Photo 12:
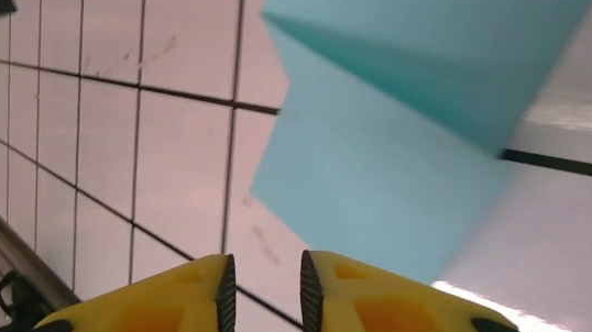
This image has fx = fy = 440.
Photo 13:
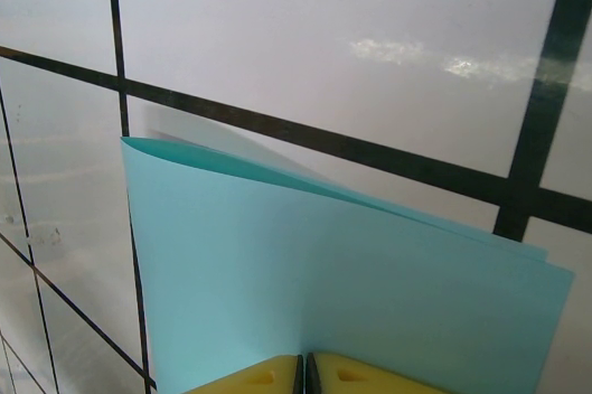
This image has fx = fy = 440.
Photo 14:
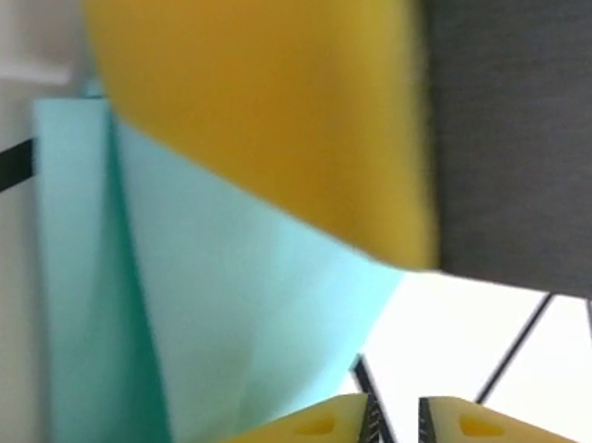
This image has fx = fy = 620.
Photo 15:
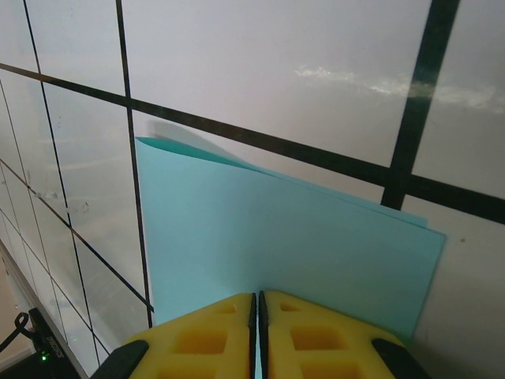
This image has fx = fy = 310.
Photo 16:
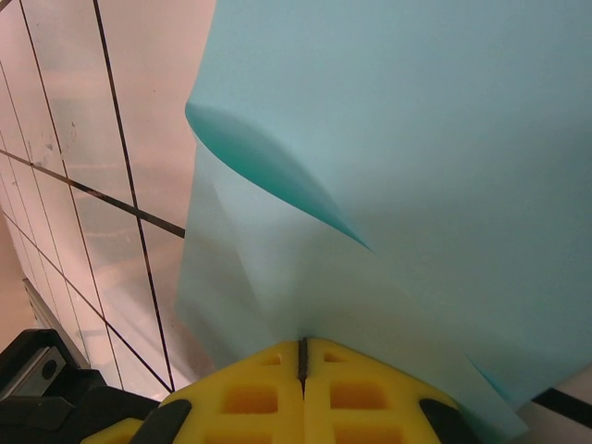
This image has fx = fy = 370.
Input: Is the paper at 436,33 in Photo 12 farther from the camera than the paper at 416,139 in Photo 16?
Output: Yes.
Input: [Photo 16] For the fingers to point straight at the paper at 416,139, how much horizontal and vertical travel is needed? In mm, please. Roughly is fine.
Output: Right 18 millimeters, up 58 millimeters.
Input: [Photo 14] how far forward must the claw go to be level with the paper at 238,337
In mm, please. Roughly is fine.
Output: 7 millimeters.
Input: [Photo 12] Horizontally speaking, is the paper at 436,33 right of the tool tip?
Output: Yes.
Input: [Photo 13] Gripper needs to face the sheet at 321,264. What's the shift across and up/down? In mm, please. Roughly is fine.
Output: Right 2 millimeters, up 27 millimeters.
